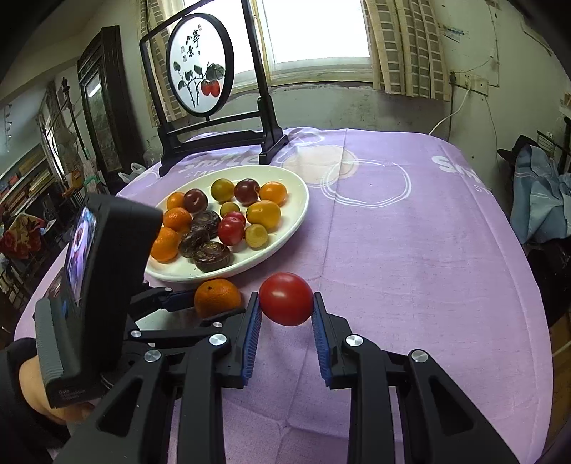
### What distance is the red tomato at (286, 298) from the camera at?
4.3 inches.

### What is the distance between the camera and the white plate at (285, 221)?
10.9 inches.

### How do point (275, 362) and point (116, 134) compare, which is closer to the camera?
Point (275, 362).

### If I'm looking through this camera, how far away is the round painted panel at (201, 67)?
14.4 inches.

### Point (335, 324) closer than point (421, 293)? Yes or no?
Yes.

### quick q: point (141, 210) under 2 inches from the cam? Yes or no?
No.

